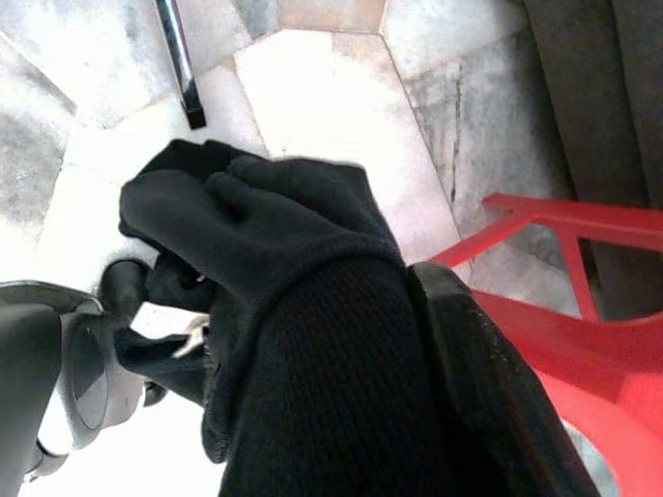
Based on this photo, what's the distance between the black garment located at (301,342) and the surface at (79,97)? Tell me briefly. Roughly 61.1 centimeters in a straight line.
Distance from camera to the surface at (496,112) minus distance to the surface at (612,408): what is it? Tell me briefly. Something like 44.1 centimeters.
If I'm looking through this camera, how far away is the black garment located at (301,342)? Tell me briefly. Roughly 6.3 centimeters from the viewpoint.
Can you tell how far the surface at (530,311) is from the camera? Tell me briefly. Around 42.6 centimeters.
